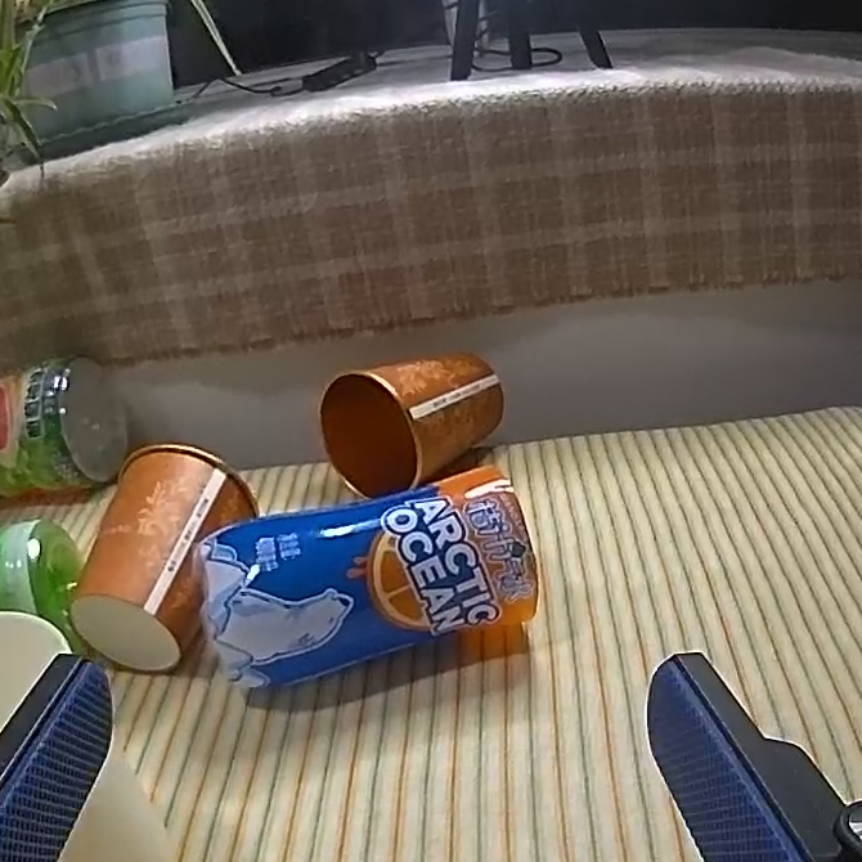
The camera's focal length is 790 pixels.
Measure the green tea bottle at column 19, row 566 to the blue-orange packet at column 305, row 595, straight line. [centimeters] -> 12.1 cm
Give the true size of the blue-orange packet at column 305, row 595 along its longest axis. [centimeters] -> 11.8 cm
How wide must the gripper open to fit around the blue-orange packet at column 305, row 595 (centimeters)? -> 5.5 cm
